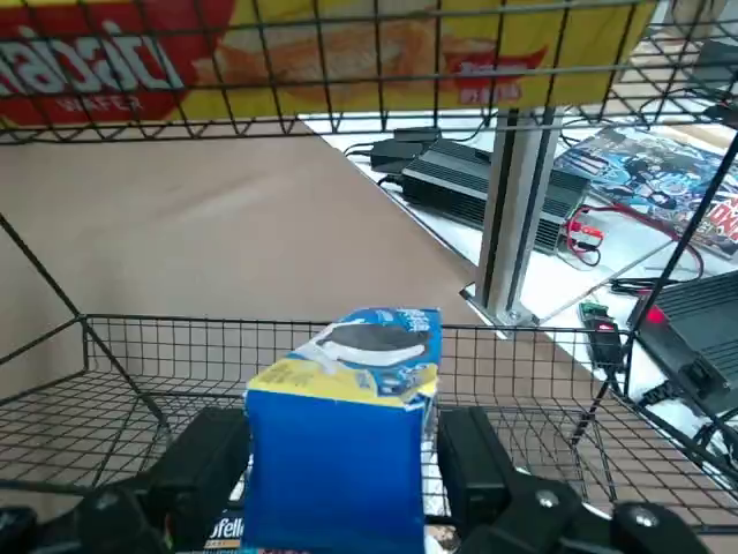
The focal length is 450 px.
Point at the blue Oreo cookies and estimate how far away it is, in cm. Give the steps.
Position in the image: (336, 472)
Opposite edges: (251, 429), (424, 431)
Size in the image = √((424 - 251)² + (431 - 429)²) = 173 px
Actual size ≈ 5.2 cm
Depth = focal length · actual size / size in the image = 450 · 5.2 / 173 = 13.5 cm
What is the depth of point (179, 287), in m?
0.59
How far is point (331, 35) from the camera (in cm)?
9.8
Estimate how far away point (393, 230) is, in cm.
64.6
